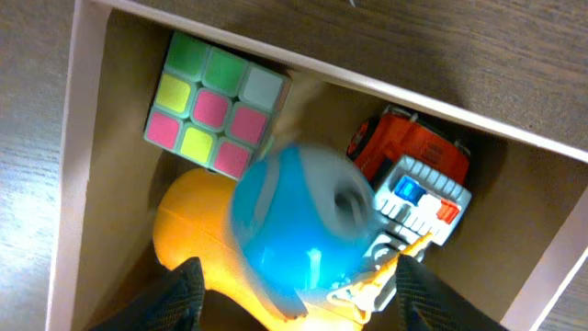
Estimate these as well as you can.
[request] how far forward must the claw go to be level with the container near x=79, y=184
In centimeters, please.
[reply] 3.5 centimeters more.
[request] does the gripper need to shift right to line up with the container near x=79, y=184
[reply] no
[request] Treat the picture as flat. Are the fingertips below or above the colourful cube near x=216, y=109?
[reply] In the picture, the fingertips are below the colourful cube near x=216, y=109.
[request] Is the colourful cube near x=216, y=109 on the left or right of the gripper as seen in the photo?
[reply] Left, that's it.
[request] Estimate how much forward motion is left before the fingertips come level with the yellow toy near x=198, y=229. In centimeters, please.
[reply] Approx. 5.7 centimeters.
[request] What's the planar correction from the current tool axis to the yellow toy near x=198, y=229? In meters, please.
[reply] It's 0.049 meters to the left and 0.026 meters down in the gripper's frame.
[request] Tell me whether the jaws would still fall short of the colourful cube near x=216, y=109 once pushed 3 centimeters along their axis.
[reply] yes
